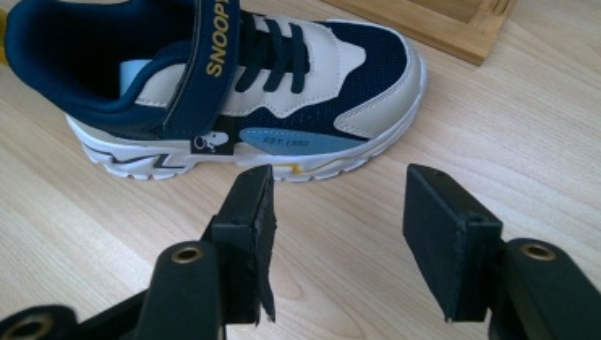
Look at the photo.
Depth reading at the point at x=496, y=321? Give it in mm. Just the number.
69
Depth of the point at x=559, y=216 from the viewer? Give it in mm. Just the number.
195
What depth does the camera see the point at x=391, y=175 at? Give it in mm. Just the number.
217
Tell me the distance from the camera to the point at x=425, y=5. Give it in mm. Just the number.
248
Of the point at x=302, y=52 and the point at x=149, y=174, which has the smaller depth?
point at x=302, y=52
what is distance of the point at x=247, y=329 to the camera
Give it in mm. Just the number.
201
